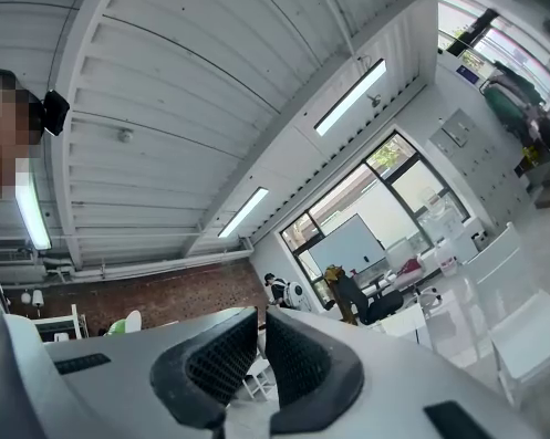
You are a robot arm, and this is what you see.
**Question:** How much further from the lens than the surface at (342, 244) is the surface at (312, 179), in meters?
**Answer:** 0.60 m

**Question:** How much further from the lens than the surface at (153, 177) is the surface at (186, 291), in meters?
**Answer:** 1.23 m

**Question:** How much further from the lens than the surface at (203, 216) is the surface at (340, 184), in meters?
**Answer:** 0.98 m

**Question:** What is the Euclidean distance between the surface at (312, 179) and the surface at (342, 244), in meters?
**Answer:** 1.47 m

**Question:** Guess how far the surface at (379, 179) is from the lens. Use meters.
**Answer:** 3.06 m

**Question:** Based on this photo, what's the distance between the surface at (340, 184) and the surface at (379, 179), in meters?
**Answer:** 0.80 m

